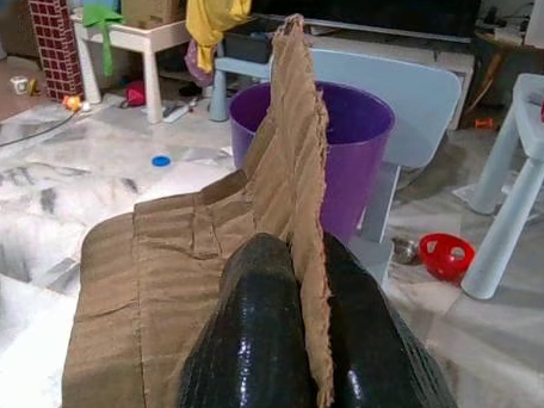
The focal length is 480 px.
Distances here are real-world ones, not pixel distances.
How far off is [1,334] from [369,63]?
96.9cm

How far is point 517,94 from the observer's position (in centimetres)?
129.4

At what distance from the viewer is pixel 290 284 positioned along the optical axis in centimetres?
7.0

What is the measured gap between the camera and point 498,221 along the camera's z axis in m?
1.175

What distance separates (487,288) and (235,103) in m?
0.817

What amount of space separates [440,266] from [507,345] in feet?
0.813

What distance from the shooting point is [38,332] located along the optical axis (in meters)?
1.059

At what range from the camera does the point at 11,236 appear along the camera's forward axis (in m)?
1.337

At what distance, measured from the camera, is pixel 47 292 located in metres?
1.162

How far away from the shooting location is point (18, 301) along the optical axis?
1.136m

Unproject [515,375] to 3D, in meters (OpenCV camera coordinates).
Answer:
(0.515, 0.363, 1.040)

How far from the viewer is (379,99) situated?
84.0cm

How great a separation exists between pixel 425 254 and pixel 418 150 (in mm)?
514

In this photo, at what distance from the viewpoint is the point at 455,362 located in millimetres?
1068

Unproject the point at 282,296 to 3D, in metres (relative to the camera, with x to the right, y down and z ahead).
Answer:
(0.001, 0.013, 0.067)

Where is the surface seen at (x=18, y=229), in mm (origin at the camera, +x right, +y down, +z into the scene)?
(-737, 75, 1365)

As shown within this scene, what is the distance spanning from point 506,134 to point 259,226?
4.845 ft
